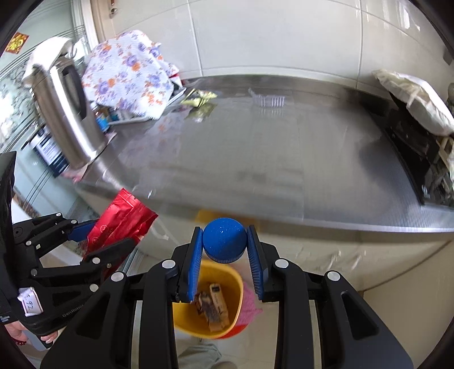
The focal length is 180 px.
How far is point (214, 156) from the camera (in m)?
0.304
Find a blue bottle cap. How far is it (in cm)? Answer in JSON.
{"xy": [224, 240], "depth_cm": 11.3}
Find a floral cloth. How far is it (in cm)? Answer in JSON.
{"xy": [126, 75], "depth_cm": 42.6}
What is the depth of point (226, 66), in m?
0.523
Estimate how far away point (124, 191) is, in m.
0.168
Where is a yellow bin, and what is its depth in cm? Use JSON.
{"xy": [188, 320], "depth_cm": 43.6}
